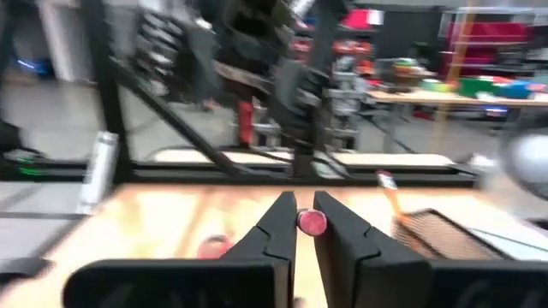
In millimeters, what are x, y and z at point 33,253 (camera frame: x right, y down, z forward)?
(-313, 127, 354)

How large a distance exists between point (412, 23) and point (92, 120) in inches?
181.68

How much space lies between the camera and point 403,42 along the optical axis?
405.0 centimetres

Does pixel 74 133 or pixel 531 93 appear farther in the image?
pixel 74 133

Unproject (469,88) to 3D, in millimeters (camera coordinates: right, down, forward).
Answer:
(1450, -502, 2044)

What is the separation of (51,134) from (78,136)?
1.041 ft

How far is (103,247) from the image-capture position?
1.223 feet

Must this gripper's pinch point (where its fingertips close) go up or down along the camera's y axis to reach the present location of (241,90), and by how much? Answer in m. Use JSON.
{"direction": "up", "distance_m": 0.085}

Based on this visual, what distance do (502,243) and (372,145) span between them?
9.269 ft

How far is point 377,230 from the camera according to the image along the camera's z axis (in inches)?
2.82

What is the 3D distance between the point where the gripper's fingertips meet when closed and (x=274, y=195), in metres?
0.41

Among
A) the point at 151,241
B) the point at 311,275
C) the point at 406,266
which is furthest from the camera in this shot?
the point at 151,241

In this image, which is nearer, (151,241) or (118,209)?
(151,241)

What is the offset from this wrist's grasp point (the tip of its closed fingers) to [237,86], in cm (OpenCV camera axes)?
(-4.9, -8.8, 16.9)

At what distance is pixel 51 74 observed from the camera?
4.60 m

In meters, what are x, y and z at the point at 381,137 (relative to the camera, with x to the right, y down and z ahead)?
(1.296, -0.225, 3.381)

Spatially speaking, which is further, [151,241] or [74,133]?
[74,133]

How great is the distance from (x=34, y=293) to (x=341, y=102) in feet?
6.34

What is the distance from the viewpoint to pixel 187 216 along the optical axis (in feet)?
1.46

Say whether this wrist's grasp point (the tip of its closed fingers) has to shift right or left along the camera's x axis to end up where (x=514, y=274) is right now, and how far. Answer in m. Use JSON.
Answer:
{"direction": "right", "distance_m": 0.019}

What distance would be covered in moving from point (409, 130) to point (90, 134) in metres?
3.75

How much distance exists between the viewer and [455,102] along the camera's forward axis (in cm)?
196.1

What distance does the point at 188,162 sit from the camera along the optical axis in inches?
23.41

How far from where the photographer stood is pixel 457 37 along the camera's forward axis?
3.79 meters

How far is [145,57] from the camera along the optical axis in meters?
0.23

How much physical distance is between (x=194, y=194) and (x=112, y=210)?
0.443ft

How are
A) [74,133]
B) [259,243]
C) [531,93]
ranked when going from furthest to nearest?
[74,133] → [531,93] → [259,243]
